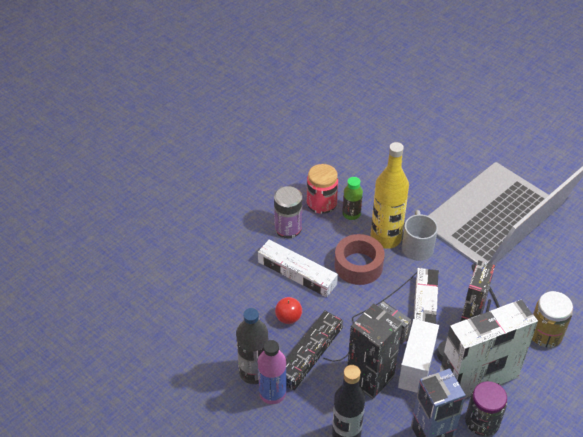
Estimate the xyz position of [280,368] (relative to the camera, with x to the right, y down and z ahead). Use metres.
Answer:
(-0.021, 0.301, 1.822)

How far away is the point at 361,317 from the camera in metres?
1.812

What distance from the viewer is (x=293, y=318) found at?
2012mm

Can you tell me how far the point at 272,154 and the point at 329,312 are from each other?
55.6 centimetres

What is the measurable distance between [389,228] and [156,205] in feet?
1.941

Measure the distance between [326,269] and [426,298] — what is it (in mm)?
238

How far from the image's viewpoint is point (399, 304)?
2.082 m

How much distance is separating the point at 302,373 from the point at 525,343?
0.464m

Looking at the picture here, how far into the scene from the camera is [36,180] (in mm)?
2345

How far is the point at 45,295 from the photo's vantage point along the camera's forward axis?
2099mm

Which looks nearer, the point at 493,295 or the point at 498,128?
the point at 493,295

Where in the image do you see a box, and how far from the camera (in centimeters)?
(478, 290), 188.9 centimeters

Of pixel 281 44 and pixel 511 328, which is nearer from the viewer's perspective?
pixel 511 328

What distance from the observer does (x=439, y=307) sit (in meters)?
2.075

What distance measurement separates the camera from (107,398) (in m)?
1.919

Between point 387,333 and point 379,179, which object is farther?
point 379,179

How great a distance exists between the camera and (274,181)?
234.3 centimetres

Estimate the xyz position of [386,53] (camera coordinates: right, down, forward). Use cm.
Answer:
(28.1, -48.8, 269.5)
